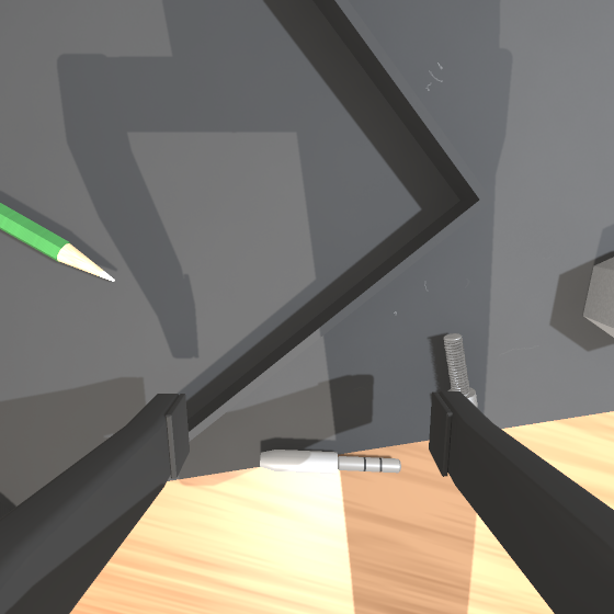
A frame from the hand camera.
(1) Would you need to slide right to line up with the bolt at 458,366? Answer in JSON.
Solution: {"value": true}
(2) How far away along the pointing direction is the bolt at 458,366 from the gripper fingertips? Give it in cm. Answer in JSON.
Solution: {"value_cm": 2.7}
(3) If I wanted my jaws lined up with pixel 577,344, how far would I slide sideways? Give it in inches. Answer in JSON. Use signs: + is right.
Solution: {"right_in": 4.8}
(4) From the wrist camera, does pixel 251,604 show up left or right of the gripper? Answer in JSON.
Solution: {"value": "left"}
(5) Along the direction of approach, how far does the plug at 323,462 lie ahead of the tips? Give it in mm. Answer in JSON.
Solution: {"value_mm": 29}
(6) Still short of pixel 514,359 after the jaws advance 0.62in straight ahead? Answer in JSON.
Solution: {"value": true}
